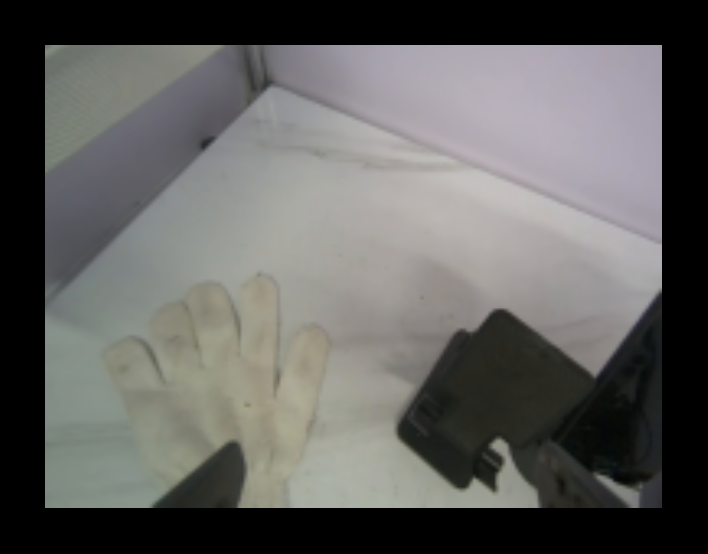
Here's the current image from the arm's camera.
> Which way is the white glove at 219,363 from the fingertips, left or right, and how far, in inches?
5.7 to the left
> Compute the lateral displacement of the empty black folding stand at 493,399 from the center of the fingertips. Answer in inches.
2.5 to the right
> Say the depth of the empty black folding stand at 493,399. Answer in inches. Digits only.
7.3
